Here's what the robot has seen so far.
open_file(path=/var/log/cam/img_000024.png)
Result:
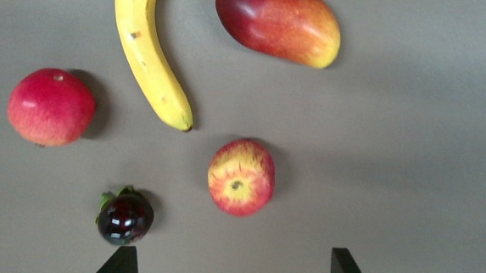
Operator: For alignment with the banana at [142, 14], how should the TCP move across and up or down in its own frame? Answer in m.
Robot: 0.096m to the left and 0.168m up.
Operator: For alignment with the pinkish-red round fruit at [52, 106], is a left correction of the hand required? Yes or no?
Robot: yes
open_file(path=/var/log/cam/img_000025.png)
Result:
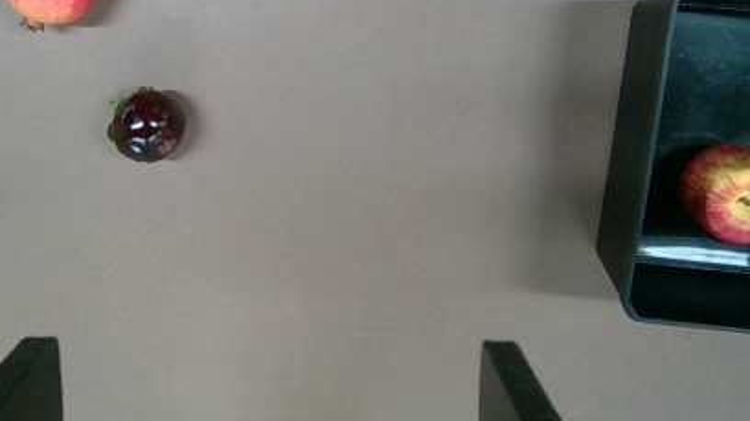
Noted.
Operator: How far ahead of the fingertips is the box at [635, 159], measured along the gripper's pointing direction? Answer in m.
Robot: Around 0.359m to go.
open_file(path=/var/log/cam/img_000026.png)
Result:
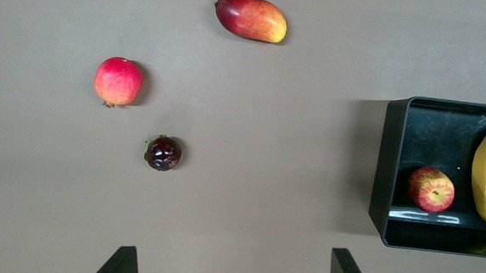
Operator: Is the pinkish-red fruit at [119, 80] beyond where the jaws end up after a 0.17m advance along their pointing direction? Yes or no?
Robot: yes
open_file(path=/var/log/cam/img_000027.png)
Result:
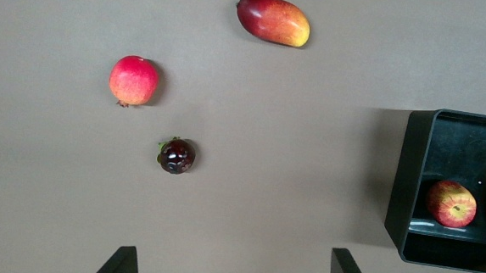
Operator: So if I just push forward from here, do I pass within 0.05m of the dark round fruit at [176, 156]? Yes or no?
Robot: no
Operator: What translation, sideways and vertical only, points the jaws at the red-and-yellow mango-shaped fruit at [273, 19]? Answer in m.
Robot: It needs 0.038m to the right and 0.217m up.
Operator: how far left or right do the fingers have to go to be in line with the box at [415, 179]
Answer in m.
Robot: Around 0.254m to the right.
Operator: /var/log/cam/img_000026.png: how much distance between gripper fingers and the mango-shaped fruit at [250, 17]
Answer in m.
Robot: 0.434m from the fingertips.
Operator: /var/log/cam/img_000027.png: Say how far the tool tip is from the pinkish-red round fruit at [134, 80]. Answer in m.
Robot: roughly 0.417m
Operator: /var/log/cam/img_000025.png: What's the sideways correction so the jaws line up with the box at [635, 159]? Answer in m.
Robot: My estimate is 0.245m to the right.
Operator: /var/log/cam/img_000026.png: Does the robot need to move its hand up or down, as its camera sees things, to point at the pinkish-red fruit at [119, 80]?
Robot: Go up to aim at the pinkish-red fruit at [119, 80].
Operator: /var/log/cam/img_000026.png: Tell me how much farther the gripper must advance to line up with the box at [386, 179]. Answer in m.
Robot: Looks like 0.377m.
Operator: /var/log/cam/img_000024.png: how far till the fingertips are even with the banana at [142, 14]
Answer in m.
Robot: About 0.159m, forward only.
